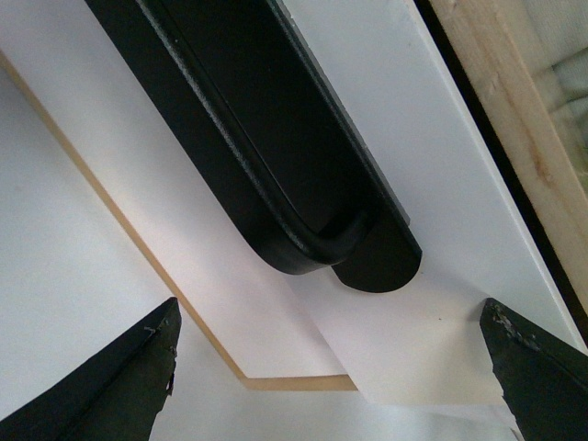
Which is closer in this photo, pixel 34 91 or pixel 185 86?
pixel 185 86

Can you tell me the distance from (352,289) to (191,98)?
81 mm

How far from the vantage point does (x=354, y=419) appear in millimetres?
303

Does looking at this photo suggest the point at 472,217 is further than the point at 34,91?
No

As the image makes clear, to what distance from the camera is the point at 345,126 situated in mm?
88

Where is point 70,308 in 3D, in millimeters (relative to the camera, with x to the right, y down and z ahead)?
(-117, 43, 189)

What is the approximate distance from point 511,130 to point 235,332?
0.17 metres

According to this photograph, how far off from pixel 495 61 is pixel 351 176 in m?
0.04

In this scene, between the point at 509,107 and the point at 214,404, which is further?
the point at 214,404

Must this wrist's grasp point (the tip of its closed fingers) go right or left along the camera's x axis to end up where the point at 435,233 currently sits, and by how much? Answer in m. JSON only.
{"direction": "right", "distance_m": 0.032}

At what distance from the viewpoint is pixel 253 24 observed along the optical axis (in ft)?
0.27

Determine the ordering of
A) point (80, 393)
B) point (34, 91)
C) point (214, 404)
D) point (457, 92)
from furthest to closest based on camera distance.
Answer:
point (214, 404)
point (34, 91)
point (457, 92)
point (80, 393)

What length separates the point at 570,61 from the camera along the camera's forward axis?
0.904 ft

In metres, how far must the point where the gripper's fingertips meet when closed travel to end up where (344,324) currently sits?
0.04

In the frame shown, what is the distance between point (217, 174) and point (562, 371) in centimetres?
8.3

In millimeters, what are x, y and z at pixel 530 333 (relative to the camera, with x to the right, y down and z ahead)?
(54, 25, 83)

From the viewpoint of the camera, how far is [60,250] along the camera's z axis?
194 mm

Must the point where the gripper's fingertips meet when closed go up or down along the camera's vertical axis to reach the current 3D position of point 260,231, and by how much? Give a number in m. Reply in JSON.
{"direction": "up", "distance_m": 0.021}

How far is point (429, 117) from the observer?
9.0 centimetres

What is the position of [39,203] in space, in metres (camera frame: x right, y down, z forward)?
(-0.137, -0.012, 0.195)

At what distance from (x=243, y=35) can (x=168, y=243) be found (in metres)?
0.14

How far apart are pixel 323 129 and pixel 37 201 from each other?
18.0 centimetres

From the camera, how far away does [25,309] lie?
0.578 feet

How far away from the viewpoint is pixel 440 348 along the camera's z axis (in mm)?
120

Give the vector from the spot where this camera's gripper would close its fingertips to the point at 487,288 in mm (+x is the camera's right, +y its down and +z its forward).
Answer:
(47, -4, 3)

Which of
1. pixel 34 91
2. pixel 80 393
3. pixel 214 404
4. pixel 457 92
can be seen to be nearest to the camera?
pixel 80 393

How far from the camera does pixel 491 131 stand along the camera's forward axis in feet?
0.31
